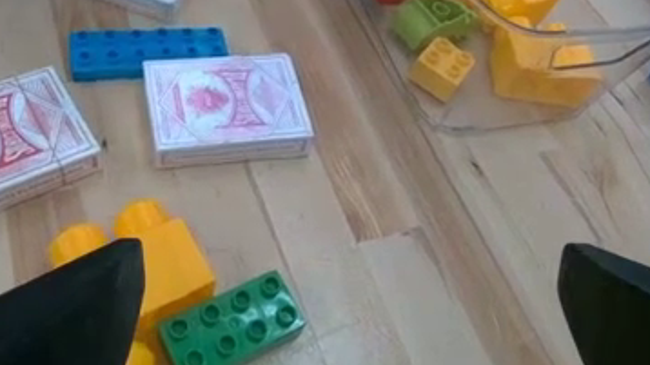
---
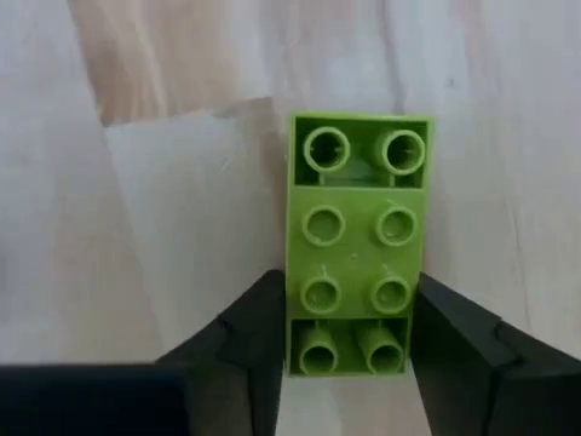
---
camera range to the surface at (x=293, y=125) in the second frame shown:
9 cm
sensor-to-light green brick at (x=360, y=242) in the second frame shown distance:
9 cm
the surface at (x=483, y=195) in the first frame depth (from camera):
38 cm
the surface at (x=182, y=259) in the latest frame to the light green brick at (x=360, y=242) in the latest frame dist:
4 cm
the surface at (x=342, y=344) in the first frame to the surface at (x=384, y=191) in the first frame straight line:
10 cm
